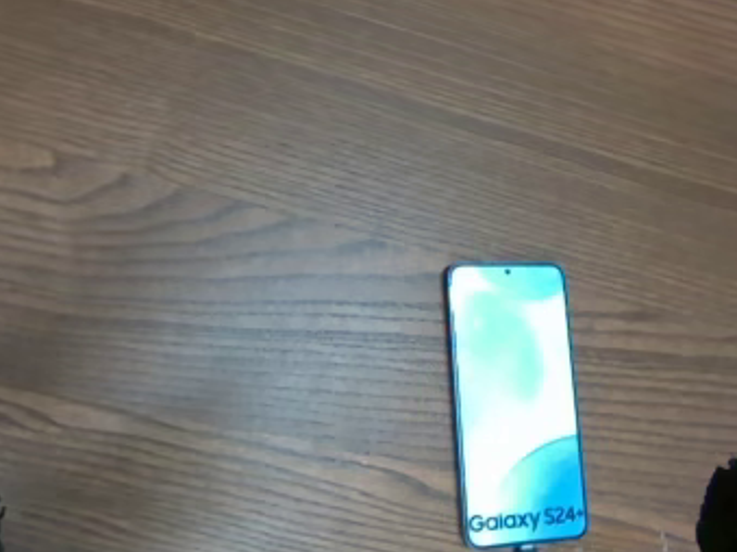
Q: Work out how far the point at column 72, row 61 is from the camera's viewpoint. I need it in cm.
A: 37.4
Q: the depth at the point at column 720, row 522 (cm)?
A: 9.2
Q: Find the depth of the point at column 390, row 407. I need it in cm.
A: 39.7
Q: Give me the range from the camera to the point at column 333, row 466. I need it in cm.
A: 38.2
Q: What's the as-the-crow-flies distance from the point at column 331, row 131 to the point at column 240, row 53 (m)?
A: 0.069
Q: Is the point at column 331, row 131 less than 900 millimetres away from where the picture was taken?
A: yep
